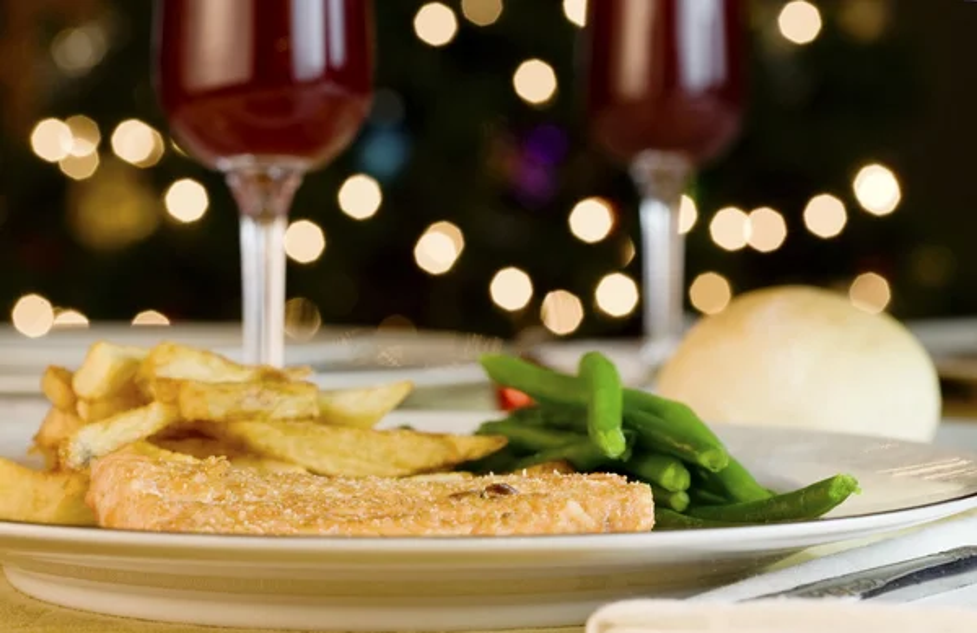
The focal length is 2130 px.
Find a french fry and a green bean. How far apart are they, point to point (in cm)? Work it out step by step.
French fry: at (355, 448), depth ≈ 51.7 cm
Green bean: at (634, 407), depth ≈ 55.3 cm
Offset across the image ≈ 7.1 cm
Depth offset = 55.3 - 51.7 = 3.6 cm
Total distance = √(offset across the image² + depth offset²) = √(7.1² + 3.6²) = 8.0 cm
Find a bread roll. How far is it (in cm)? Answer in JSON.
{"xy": [805, 368], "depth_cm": 66.8}
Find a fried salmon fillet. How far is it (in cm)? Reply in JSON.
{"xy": [355, 502], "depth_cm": 44.6}
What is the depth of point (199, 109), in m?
0.709
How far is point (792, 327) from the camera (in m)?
0.679
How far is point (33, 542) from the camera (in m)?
0.424
